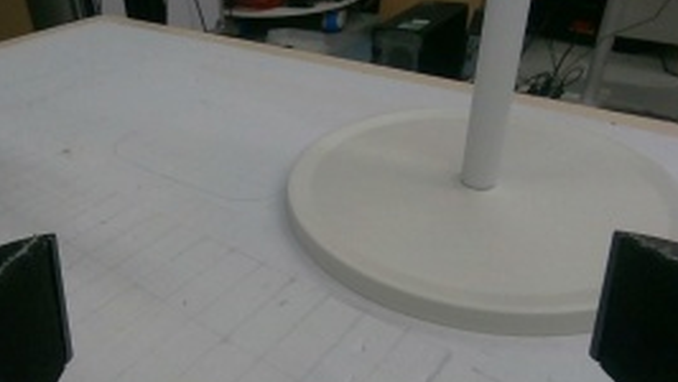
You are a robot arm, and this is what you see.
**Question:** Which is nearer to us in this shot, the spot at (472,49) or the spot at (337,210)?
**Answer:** spot at (337,210)

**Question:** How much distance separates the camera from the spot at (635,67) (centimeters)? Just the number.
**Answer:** 243.0

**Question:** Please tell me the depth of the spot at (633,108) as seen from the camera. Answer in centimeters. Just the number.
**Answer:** 207.3

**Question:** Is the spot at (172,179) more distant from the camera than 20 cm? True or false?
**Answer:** true

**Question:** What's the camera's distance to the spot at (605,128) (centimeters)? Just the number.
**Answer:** 40.7

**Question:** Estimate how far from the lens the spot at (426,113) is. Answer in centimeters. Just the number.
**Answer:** 39.7

